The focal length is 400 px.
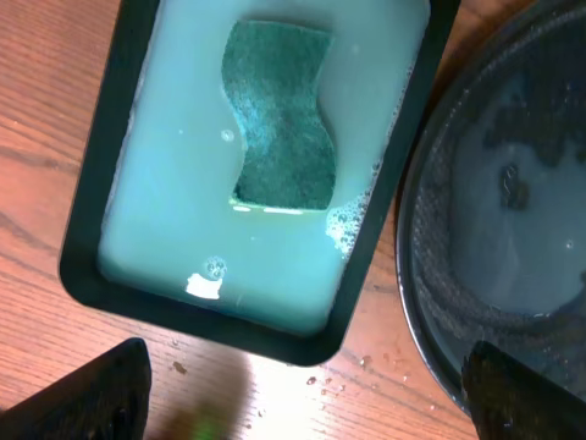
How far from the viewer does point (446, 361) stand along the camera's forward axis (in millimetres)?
303

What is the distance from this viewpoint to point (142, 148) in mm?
276

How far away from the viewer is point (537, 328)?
0.985 feet

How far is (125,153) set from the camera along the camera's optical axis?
0.907ft

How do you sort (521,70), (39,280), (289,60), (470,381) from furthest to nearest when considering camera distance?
(39,280)
(521,70)
(289,60)
(470,381)

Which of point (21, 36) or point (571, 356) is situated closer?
point (21, 36)

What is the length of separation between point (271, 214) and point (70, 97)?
159mm

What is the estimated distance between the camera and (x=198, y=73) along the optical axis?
269mm

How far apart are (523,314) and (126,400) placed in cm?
30.4

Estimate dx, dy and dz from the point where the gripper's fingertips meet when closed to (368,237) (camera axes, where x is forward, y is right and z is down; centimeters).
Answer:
(18.7, 5.1, -2.1)

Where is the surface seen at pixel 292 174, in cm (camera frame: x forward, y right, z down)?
(25.2, 0.0, -2.9)

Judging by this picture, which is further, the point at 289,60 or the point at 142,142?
the point at 142,142

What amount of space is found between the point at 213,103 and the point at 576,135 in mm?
261

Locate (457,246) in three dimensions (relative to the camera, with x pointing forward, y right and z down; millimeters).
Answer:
(289, 122, 19)

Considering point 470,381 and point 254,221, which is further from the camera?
point 254,221

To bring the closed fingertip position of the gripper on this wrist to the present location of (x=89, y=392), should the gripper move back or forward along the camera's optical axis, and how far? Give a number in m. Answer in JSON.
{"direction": "back", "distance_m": 0.024}

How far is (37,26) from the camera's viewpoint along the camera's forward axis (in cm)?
26.9

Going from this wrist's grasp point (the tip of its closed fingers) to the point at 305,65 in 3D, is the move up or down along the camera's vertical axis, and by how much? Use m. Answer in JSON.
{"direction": "up", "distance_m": 0.129}

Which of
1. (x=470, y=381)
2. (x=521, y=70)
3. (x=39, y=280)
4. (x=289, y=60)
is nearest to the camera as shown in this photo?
(x=470, y=381)

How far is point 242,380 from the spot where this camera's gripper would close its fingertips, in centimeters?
23.6

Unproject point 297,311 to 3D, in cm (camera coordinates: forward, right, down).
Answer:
(29.4, 0.3, 6.7)

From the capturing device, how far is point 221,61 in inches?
9.82

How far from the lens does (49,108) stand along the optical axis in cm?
27.7

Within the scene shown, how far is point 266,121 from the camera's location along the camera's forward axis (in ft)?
0.825

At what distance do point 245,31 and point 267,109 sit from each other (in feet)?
0.157

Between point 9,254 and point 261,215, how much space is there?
186 mm

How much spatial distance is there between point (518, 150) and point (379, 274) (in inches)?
5.29
